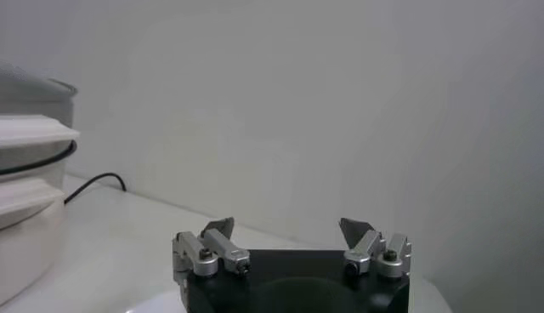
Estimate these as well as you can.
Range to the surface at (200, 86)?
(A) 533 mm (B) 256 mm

A

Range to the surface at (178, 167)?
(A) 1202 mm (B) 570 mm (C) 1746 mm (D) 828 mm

B

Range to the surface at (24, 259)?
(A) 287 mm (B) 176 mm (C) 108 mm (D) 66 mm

A

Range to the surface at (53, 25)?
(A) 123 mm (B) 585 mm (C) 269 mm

B

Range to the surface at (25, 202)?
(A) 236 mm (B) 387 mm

A

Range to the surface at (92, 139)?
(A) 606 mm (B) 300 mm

A

